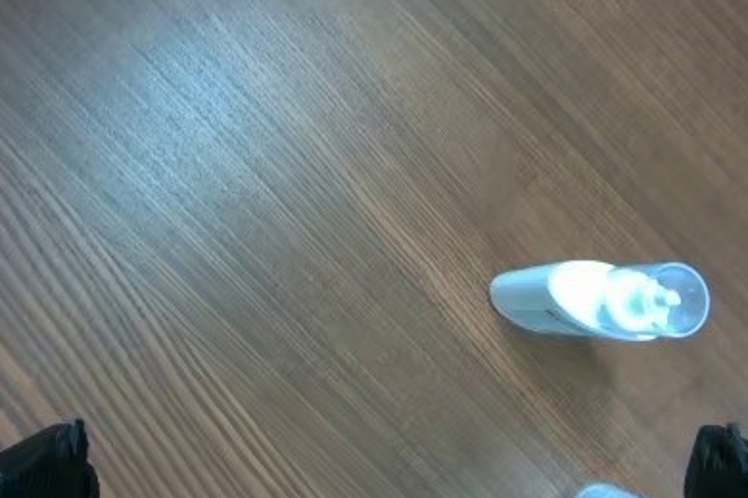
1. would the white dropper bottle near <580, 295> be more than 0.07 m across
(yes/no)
No.
